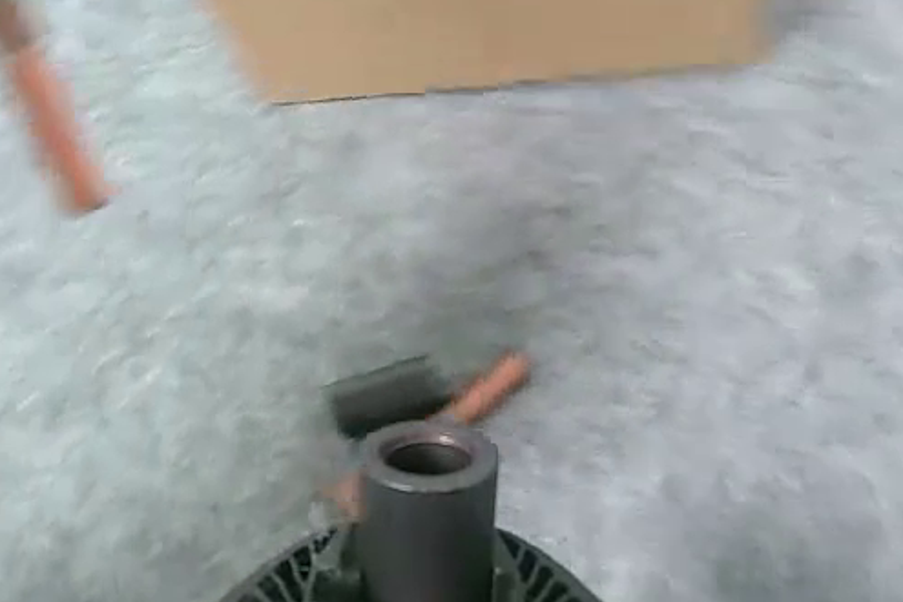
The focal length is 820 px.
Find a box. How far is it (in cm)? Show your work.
Position in the image: (318, 39)
Opposite edges: (234, 39), (763, 39)
Apparent size = 763 - 234 = 529 px
Physical size ~ 18.6 cm
Distance from the camera = focal length * physical size / apparent size = 820 * 18.6 / 529 = 28.8 cm
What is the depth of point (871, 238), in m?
0.26
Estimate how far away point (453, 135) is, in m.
0.30
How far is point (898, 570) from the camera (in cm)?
21.6
